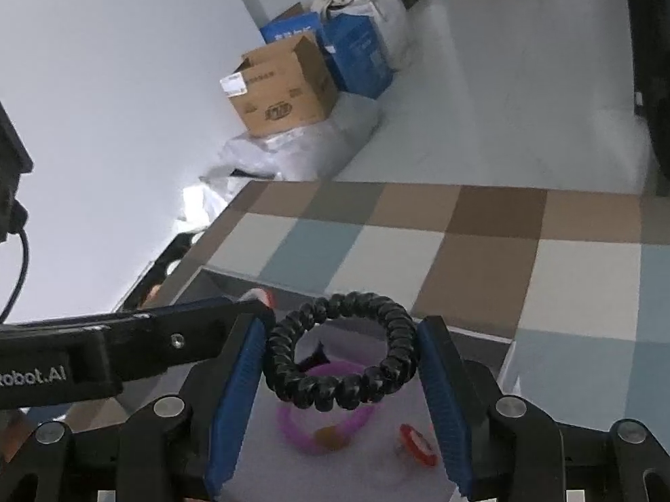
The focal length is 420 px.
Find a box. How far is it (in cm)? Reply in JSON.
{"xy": [283, 87], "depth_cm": 110.8}
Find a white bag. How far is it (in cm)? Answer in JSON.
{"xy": [317, 151], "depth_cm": 111.4}
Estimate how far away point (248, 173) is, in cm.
120.9
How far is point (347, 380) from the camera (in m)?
0.107
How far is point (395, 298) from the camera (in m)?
0.249
